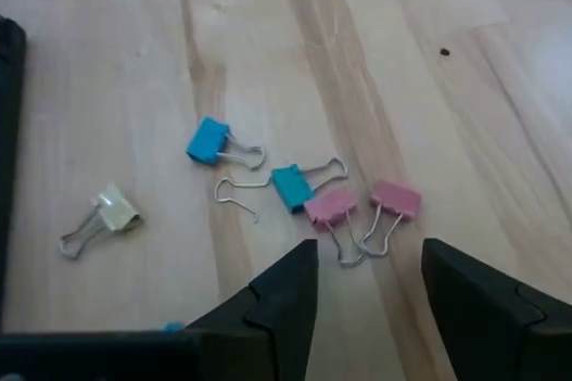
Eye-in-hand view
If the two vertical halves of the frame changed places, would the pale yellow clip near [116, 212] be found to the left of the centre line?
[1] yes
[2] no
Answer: [2] no
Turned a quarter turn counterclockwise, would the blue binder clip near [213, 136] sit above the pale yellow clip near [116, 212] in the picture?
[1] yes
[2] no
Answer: [1] yes
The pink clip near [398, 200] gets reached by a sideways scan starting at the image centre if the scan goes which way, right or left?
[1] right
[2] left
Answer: [1] right
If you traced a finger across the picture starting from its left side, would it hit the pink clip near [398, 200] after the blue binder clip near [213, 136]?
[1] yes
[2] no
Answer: [1] yes
